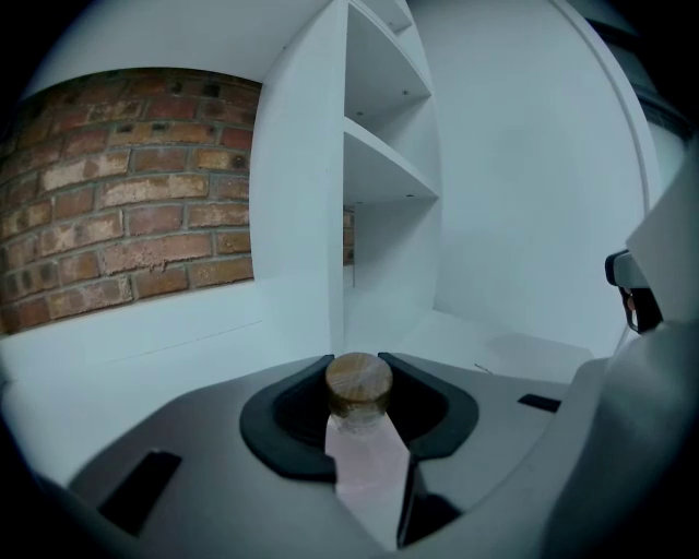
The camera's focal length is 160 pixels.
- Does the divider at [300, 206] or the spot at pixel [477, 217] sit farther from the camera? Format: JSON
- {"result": "spot at pixel [477, 217]"}
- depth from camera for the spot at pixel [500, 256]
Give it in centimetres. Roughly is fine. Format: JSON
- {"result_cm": 44}
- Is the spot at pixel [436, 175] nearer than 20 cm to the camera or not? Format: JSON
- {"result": false}
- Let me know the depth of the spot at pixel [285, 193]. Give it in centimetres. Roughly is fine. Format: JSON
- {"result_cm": 14}
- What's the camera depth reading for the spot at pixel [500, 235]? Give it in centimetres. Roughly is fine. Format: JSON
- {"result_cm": 43}
